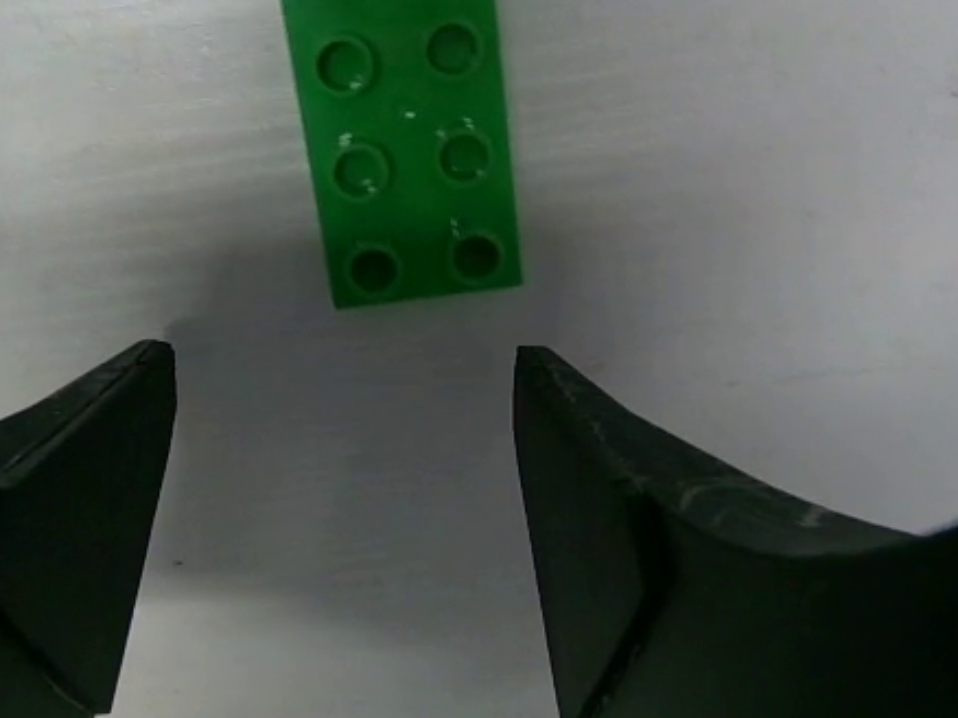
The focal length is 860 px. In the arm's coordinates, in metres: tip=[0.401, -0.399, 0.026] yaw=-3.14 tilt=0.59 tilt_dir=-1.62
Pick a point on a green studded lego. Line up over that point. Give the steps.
Green studded lego: at (392, 86)
Spot straight below the gripper: (340, 351)
Offset right in the image ~ 0.009 m
Offset up in the image ~ 0.047 m
Image right, in the arm's axes = (cos(yaw), sin(yaw)) = (cos(-3.14), sin(-3.14)) = (-1.000, -0.002)
Image up, in the arm's axes = (-sin(yaw), cos(yaw)) = (0.002, -1.000)
Move = offset right * image right + offset up * image up = 0.009 * (-1.000, -0.002) + 0.047 * (0.002, -1.000) = (-0.009, -0.047) m
Target = tip + move = (0.401, -0.399) + (-0.009, -0.047) = (0.392, -0.446) m
Distance to move = sqrt((-0.009)**2 + (-0.047)**2) = 0.048 m
Lined up already (within 0.02 m)? 0.048 >= 0.02, so no
